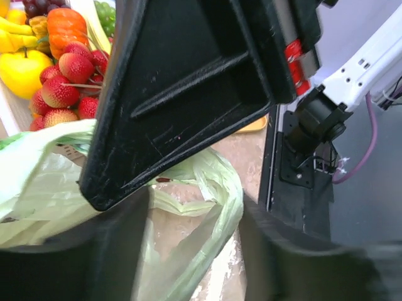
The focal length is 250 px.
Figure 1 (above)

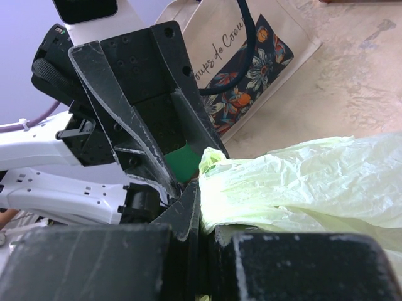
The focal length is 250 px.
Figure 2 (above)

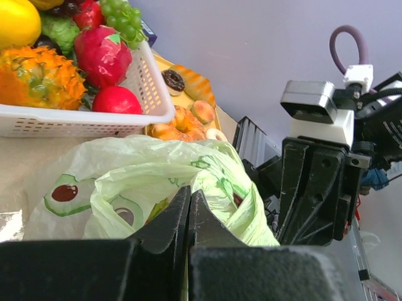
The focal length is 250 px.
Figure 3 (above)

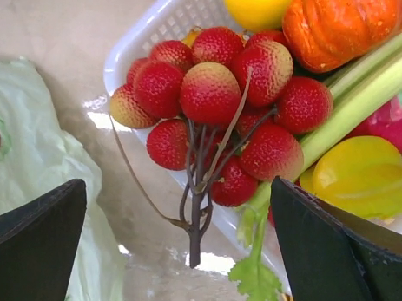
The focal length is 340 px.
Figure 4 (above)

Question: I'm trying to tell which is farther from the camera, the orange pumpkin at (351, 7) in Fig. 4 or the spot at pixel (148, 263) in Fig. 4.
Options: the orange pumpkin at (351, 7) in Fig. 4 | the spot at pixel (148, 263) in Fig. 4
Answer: the spot at pixel (148, 263) in Fig. 4

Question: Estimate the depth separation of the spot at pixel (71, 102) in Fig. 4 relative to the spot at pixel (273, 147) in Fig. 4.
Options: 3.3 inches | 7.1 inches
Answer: 7.1 inches

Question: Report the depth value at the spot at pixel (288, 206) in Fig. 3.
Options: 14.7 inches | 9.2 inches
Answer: 9.2 inches

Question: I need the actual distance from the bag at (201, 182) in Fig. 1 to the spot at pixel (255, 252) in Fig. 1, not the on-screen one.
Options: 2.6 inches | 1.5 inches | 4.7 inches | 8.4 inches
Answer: 1.5 inches

